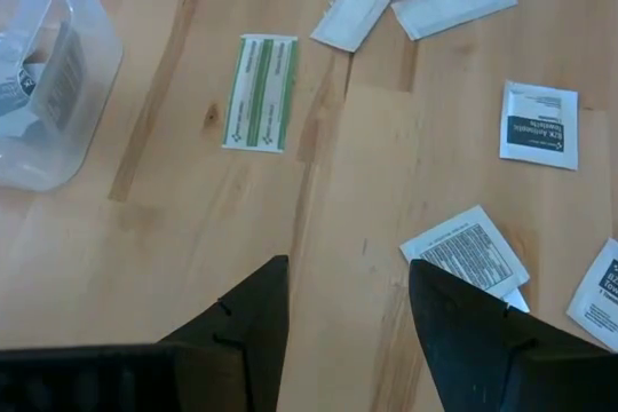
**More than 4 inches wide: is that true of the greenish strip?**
No.

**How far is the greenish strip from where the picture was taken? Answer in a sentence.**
Judging by eye, the greenish strip is 9.9 inches from the camera.

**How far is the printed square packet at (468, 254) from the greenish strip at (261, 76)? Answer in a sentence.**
The printed square packet and the greenish strip sit about 6.9 inches from each other.

